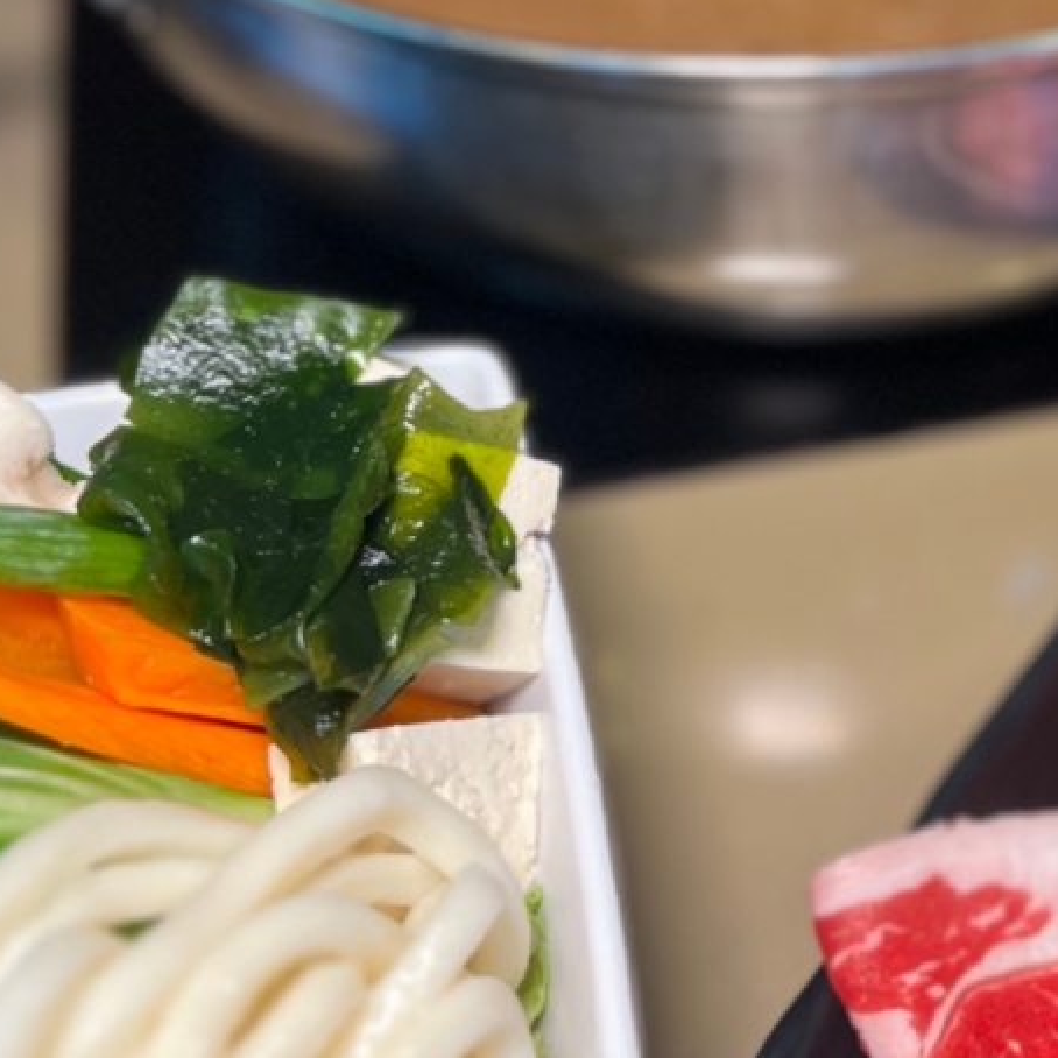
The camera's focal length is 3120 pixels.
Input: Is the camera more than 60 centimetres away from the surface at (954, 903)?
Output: No.
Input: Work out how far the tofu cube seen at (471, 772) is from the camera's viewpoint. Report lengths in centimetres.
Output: 40.7 centimetres.
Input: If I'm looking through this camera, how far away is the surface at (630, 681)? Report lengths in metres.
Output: 0.538 metres.
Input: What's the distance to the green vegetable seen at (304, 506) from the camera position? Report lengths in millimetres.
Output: 403 millimetres.
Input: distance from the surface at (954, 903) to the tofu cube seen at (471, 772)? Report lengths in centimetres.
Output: 8.6 centimetres.
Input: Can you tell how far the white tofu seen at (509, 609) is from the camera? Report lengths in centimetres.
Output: 41.2 centimetres.
